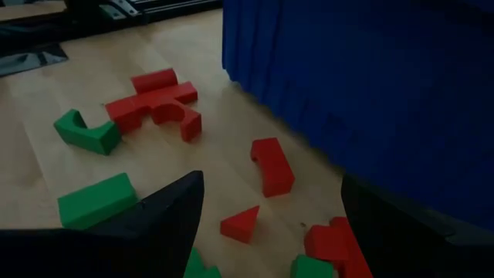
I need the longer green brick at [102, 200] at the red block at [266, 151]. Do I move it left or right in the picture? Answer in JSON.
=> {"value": "right"}
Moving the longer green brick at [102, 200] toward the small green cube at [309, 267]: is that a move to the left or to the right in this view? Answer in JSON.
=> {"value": "right"}
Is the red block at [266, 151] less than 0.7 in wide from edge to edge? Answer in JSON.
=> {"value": false}
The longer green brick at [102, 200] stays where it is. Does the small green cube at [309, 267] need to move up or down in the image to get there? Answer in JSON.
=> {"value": "up"}
